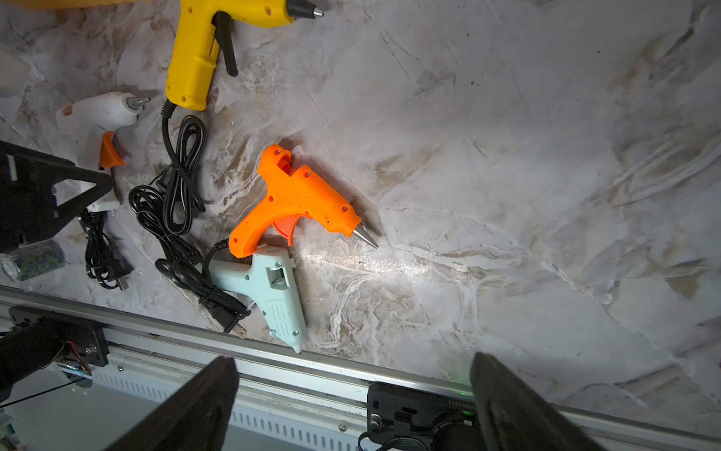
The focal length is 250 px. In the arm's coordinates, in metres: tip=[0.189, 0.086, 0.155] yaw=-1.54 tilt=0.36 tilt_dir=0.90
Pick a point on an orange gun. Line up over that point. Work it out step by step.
Orange gun: at (299, 196)
Where the gripper would land: (400, 245)
Error right in the image ≈ -0.086 m
Error up in the image ≈ 0.042 m
Image right, in the arm's axes = (cos(yaw), sin(yaw)) = (cos(-1.54), sin(-1.54)) = (0.031, -1.000)
Image up, in the arm's axes = (-sin(yaw), cos(yaw)) = (1.000, 0.031)
Move = error right × image right + error up × image up = -0.086 × (0.031, -1.000) + 0.042 × (1.000, 0.031) = (0.039, 0.087) m
New position = tip + move = (0.189, 0.086) + (0.039, 0.087) = (0.228, 0.173) m
Length of the move = √(0.039² + 0.087²) = 0.095 m
Lined up already (within 0.02 m)? 0.095 ≥ 0.02, so no
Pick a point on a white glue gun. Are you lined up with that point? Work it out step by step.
White glue gun: at (91, 119)
Where the gripper would land: (400, 245)
Error right in the image ≈ -0.312 m
Error up in the image ≈ 0.106 m
Image right, in the arm's axes = (cos(yaw), sin(yaw)) = (cos(-1.54), sin(-1.54)) = (0.031, -1.000)
Image up, in the arm's axes = (-sin(yaw), cos(yaw)) = (1.000, 0.031)
Move = error right × image right + error up × image up = -0.312 × (0.031, -1.000) + 0.106 × (1.000, 0.031) = (0.096, 0.315) m
New position = tip + move = (0.189, 0.086) + (0.096, 0.315) = (0.285, 0.401) m
Length of the move = √(0.096² + 0.315²) = 0.329 m
Lined up (within 0.02 m)? 0.329 ≥ 0.02, so no
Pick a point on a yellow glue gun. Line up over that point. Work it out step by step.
Yellow glue gun: at (206, 16)
Where the gripper would land: (400, 245)
Error right in the image ≈ -0.157 m
Error up in the image ≈ 0.173 m
Image right, in the arm's axes = (cos(yaw), sin(yaw)) = (cos(-1.54), sin(-1.54)) = (0.031, -1.000)
Image up, in the arm's axes = (-sin(yaw), cos(yaw)) = (1.000, 0.031)
Move = error right × image right + error up × image up = -0.157 × (0.031, -1.000) + 0.173 × (1.000, 0.031) = (0.168, 0.162) m
New position = tip + move = (0.189, 0.086) + (0.168, 0.162) = (0.357, 0.248) m
Length of the move = √(0.168² + 0.162²) = 0.233 m
Lined up already (within 0.02 m)? 0.233 ≥ 0.02, so no
